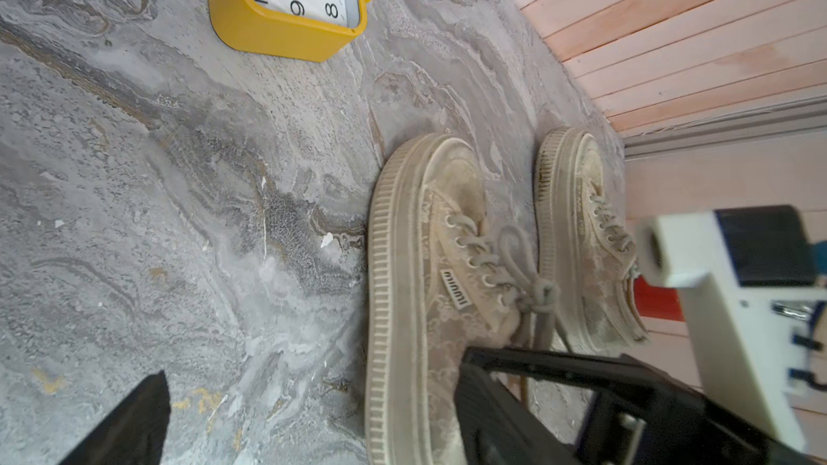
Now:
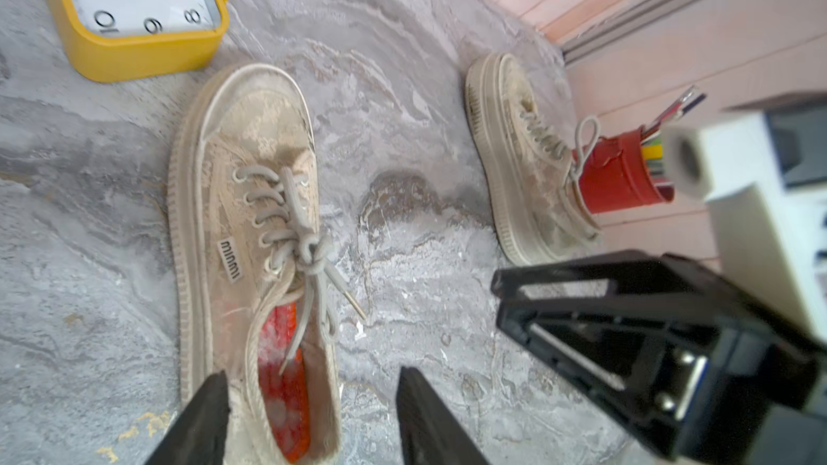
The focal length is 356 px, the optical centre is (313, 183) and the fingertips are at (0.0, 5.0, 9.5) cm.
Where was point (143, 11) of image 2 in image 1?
out of view
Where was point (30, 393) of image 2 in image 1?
[105, 336]
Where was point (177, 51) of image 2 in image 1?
[312, 39]
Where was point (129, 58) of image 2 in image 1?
[270, 32]
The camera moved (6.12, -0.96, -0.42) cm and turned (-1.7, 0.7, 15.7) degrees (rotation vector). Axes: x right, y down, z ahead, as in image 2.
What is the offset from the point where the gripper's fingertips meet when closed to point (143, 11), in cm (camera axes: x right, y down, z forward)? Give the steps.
Same point in image 1: out of view, so can't triangulate
Depth ≈ 22.2 cm
Right of the camera ≈ -10.6 cm
Down from the camera ≈ -10.1 cm
Offset = (right, down, depth) - fingertips = (-10.6, -10.1, 22.2) - (0.0, 5.0, 9.5) = (-10.6, -15.1, 12.7) cm
Between the fingers? no
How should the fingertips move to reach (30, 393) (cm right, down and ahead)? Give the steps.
Same point in image 1: (105, 336)
Lens distortion: small
With the camera's turn undone = (105, 336) rotated by (1.7, -0.7, -15.7) degrees = (150, 375)
Shift in x = 150 - 30 = 120 px
Pixels from centre = 150 - 313 = -163 px
Depth = (focal length · move right - pixels from centre · move ahead) / shift = (356 · 6.12 - (-163) · (-0.42)) / 120 = (2178.72 - 68.46) / 120 = 2110.26 / 120 = 17.6 cm
Right of the camera ≈ -14.0 cm
Down from the camera ≈ 9.8 cm
Offset = (right, down, depth) - fingertips = (-14.0, 9.8, 17.6) - (0.0, 5.0, 9.5) = (-14.0, 4.8, 8.1) cm
Between the fingers? no
